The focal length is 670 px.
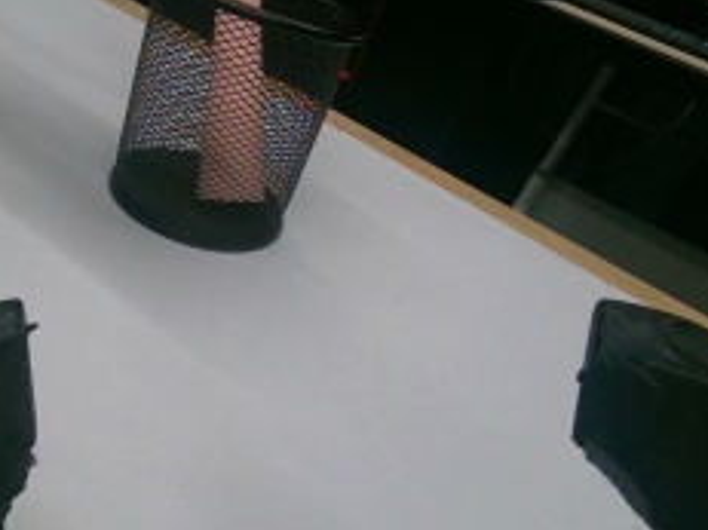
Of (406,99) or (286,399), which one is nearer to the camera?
(286,399)

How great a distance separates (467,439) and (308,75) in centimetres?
14.5

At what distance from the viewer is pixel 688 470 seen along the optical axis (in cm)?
8.1

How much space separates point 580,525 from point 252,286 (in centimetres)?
14.4

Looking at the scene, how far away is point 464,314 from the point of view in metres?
0.320

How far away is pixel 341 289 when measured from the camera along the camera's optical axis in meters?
0.295

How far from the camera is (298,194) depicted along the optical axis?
36.0cm

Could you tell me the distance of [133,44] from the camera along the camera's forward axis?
1.540 feet

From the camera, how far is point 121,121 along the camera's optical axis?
352mm

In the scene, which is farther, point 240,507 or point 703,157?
point 703,157

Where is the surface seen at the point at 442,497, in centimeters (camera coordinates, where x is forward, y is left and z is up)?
(21.2, -2.7, -7.3)

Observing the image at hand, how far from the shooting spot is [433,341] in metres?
0.288

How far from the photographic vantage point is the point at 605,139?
5.600 ft

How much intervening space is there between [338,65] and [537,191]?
1.510m

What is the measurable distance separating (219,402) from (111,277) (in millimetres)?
68

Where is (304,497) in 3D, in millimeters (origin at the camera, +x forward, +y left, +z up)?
(188, 14, -66)

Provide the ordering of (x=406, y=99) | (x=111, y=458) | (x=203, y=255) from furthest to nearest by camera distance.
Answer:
(x=406, y=99), (x=203, y=255), (x=111, y=458)
